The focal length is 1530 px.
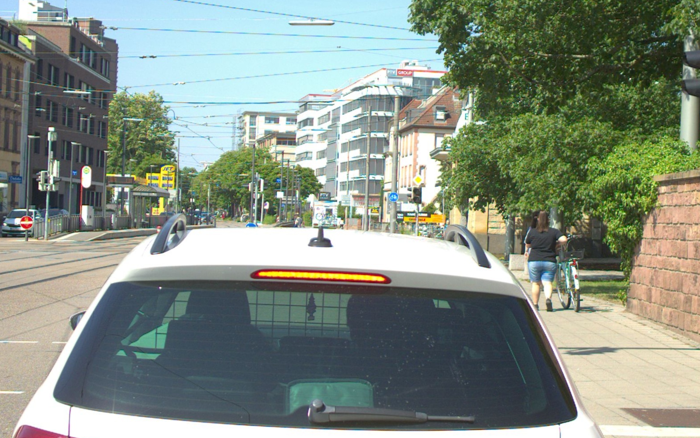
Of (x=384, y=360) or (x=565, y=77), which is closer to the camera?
(x=384, y=360)

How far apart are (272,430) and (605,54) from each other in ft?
93.0

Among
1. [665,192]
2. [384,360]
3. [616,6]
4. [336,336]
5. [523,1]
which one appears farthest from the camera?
[616,6]

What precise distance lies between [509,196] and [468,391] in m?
48.5

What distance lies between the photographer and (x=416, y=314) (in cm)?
393

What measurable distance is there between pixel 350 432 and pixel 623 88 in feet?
99.1

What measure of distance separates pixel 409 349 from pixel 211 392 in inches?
19.9

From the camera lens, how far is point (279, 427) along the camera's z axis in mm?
3658

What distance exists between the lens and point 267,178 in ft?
228

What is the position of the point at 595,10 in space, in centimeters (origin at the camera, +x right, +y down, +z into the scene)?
(411, -346, 2575)

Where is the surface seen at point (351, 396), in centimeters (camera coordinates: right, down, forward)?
(0, 42, 370)

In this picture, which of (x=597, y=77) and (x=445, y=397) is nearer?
(x=445, y=397)

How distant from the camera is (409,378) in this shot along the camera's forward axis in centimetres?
369

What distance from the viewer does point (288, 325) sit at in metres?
3.80

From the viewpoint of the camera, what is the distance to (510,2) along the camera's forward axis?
25.7 m

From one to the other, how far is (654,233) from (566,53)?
8157 millimetres

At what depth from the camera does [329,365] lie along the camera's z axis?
3.77m

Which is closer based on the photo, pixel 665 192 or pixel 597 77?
pixel 665 192

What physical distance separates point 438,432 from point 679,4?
23.5m

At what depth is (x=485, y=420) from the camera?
3.67 meters

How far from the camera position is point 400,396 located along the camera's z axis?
3.68 m

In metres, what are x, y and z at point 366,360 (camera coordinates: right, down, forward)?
(0.04, 0.35, 3.80)

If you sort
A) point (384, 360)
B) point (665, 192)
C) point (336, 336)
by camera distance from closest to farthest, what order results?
point (384, 360) < point (336, 336) < point (665, 192)
